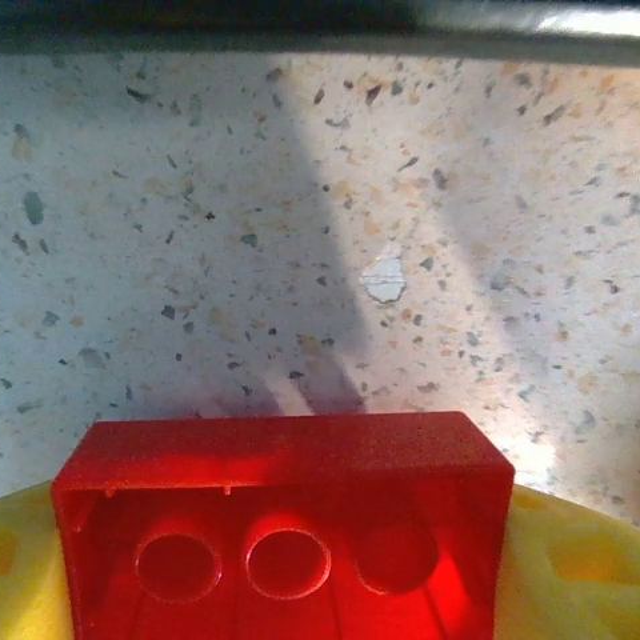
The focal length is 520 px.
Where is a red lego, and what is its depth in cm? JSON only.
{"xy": [324, 527], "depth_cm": 7.6}
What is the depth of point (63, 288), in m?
0.094
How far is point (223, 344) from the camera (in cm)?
9.7
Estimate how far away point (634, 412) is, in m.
0.103
